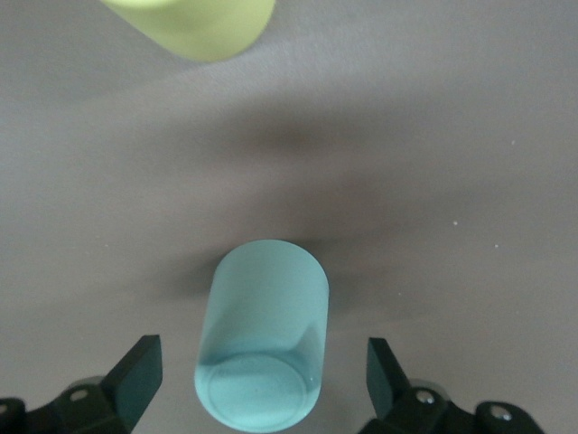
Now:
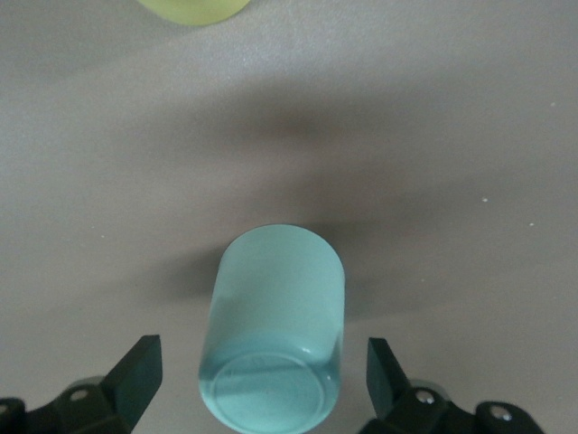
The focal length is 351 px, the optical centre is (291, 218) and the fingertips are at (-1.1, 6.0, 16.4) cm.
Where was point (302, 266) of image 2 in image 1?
[289, 279]
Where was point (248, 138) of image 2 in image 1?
[245, 160]
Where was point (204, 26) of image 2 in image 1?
[210, 63]
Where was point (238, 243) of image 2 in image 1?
[232, 257]
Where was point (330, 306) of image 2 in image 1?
[314, 314]
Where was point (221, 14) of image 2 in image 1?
[226, 54]
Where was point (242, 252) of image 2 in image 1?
[236, 264]
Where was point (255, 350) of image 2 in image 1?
[245, 354]
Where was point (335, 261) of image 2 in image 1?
[320, 274]
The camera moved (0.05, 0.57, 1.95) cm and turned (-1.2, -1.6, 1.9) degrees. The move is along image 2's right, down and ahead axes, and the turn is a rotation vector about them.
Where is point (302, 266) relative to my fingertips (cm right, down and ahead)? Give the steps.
In image 1: (289, 279)
Lens distortion: small
Without the rotation = (289, 279) rotated by (1.2, 1.6, -1.9) degrees = (301, 271)
Disparity in y = 271 - 266 = 5 px, too small to triangulate
Estimated depth: about 17.2 cm
Right of the camera = (x - centre x) * depth / focal length = (302 - 291) * 17.2 / 351 = 0.5 cm
Down from the camera = (y - centre y) * depth / focal length = (266 - 218) * 17.2 / 351 = 2.4 cm
From the fingertips = (right, down, depth) - fingertips = (0.5, 2.4, 17.2) - (-1.1, 6.0, 16.4) = (1.6, -3.6, 0.8) cm
Between the fingers? no
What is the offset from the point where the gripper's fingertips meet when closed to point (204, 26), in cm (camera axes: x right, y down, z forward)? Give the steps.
In image 1: (210, 63)
Lens distortion: small
Without the rotation = (210, 63) rotated by (1.2, 1.6, -1.9) degrees = (214, 58)
Disparity in y = 58 - 26 = 32 px
Pixels from centre = 58 - 218 = -160 px
Depth = (focal length * move down - pixels from centre * move ahead) / disparity = (351 * 0.57 - (-160) * 1.95) / 32 = (200.07 - (-312)) / 32 = 512.07 / 32 = 16.0 cm
Right of the camera = (x - centre x) * depth / focal length = (204 - 291) * 16.0 / 351 = -4.0 cm
Down from the camera = (y - centre y) * depth / focal length = (26 - 218) * 16.0 / 351 = -8.8 cm
From the fingertips = (right, down, depth) - fingertips = (-4.0, -8.8, 16.0) - (-1.1, 6.0, 16.4) = (-2.9, -14.8, -0.4) cm
Between the fingers? no
